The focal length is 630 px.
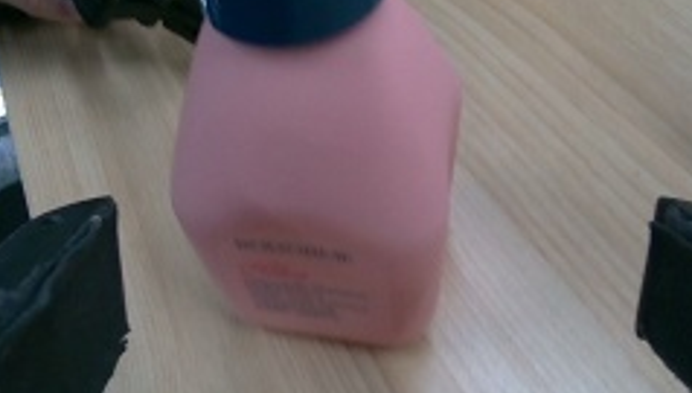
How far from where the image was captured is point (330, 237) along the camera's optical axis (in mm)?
144

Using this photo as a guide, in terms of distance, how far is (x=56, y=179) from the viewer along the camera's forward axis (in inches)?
10.02

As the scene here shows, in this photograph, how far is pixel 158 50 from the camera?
0.29 meters

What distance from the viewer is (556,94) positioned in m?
0.25

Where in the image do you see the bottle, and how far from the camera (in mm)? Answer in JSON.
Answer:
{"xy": [312, 149], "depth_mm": 131}

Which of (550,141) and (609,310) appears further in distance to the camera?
(550,141)

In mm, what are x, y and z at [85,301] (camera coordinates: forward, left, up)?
(79, 33, -13)

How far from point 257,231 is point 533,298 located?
101 millimetres

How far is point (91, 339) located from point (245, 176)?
62 mm

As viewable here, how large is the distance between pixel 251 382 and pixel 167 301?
4.4 cm

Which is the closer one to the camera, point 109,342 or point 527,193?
point 109,342

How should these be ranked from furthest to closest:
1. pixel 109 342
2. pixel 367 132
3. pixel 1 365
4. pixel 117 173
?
pixel 117 173
pixel 367 132
pixel 109 342
pixel 1 365

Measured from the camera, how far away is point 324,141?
0.13 m

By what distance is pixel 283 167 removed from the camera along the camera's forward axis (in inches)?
5.26

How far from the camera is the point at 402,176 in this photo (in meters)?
0.14

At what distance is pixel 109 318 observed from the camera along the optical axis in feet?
0.28

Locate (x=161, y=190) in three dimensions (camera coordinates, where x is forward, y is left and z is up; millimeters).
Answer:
(245, 72, 2)

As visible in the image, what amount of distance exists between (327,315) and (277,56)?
0.283ft
